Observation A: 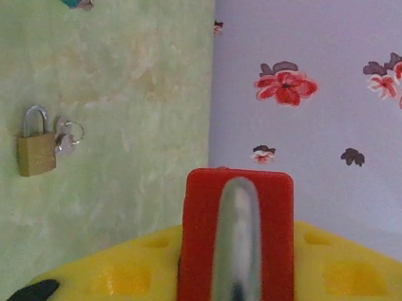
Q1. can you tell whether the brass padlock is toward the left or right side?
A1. left

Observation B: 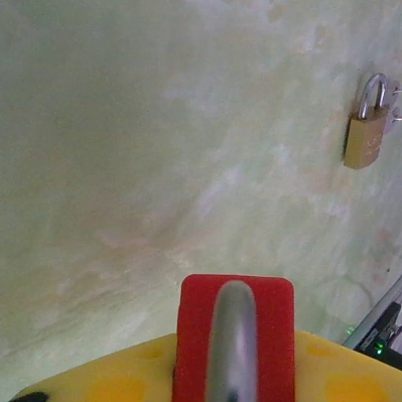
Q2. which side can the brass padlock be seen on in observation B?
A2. right

